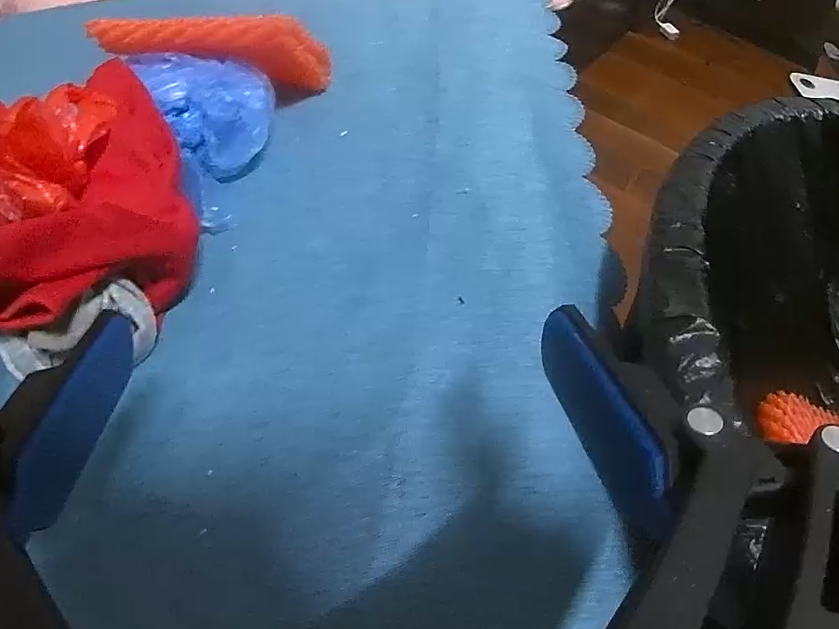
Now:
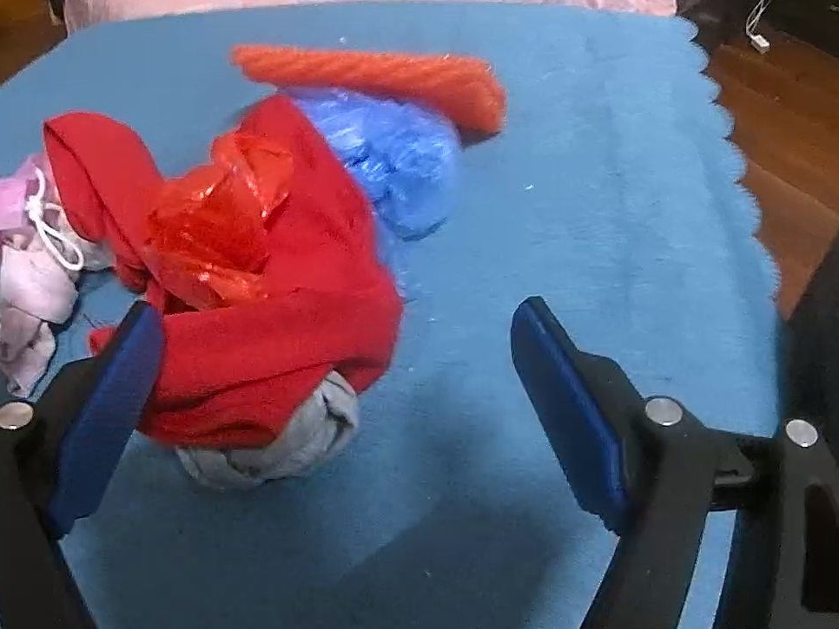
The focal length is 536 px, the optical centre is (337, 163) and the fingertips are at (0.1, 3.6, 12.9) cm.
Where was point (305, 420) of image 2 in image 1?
[91, 312]
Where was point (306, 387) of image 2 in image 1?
[92, 283]
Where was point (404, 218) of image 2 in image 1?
[215, 159]
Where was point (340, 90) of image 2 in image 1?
[173, 54]
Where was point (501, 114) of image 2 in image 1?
[324, 72]
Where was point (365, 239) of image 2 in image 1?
[170, 172]
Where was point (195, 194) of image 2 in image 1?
[9, 117]
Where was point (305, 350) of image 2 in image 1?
[96, 254]
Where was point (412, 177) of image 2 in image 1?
[220, 121]
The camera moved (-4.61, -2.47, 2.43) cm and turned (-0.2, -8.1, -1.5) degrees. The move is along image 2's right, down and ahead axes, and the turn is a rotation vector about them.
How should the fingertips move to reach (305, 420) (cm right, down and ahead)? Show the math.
In image 1: (91, 312)
Lens distortion: too large to triangulate
Depth by eye ≈ 13.0 cm
Right of the camera ≈ -0.8 cm
Down from the camera ≈ 6.8 cm
Offset = (right, down, depth) − fingertips = (-0.8, 6.8, 13.0) − (0.1, 3.6, 12.9) = (-0.9, 3.2, 0.1) cm
If I closed now, would that point be between the fingertips? no
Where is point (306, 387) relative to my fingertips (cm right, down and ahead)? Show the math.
In image 1: (92, 283)
Lens distortion: too large to triangulate
Depth by eye ≈ 13.0 cm
Right of the camera ≈ -0.8 cm
Down from the camera ≈ 5.8 cm
Offset = (right, down, depth) − fingertips = (-0.8, 5.8, 13.0) − (0.1, 3.6, 12.9) = (-0.9, 2.2, 0.1) cm
If I closed now, would that point be between the fingertips? no
